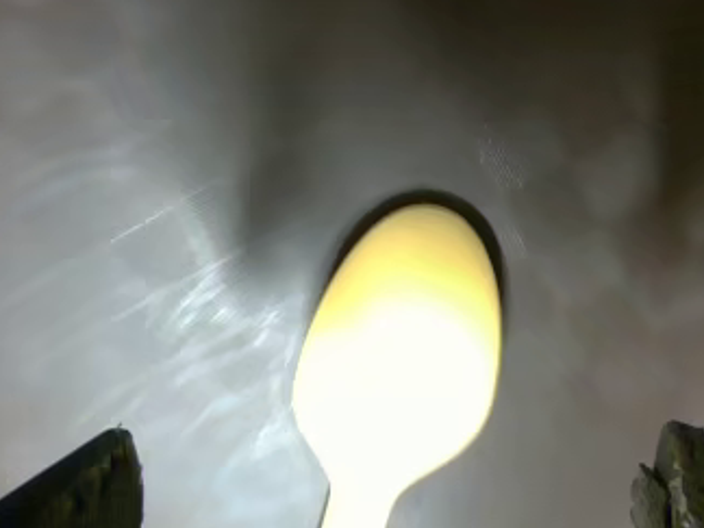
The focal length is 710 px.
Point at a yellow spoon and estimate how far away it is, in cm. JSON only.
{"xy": [400, 348], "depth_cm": 11.6}
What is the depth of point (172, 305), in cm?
12.5
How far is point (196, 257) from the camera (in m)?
0.12
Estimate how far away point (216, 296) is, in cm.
12.4
